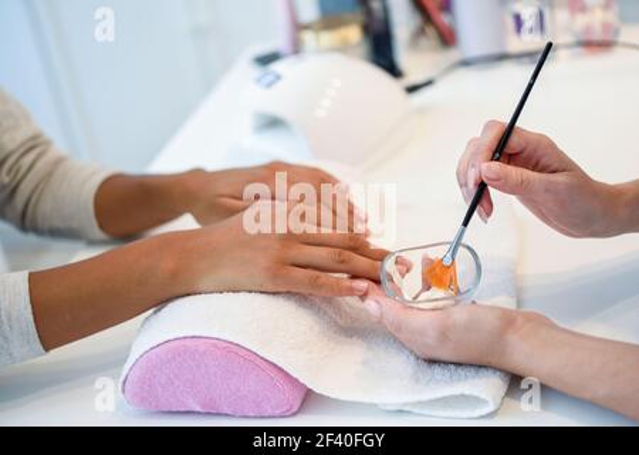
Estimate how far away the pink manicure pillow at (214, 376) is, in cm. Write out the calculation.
Endpoints: (124, 378), (307, 389)
Real size ≈ 11.8 cm
Size in the image = √((307 − 124)² + (389 − 378)²) = 183 px
Focal length ≈ 760 px
Depth = focal length × real size / size in the image = 760 × 11.8 / 183 = 49.0 cm
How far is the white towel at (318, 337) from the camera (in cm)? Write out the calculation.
Endpoints: (120, 379), (509, 376)
Real size ≈ 25.4 cm
Size in the image = √((509 − 120)² + (379 − 376)²) = 389 px
Depth = focal length × real size / size in the image = 760 × 25.4 / 389 = 49.6 cm
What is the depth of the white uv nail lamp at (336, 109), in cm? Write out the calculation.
Endpoints: (245, 107), (409, 106)
Real size ≈ 18.8 cm
Size in the image = √((409 − 245)² + (107 − 106)²) = 164 px
Depth = focal length × real size / size in the image = 760 × 18.8 / 164 = 87.1 cm
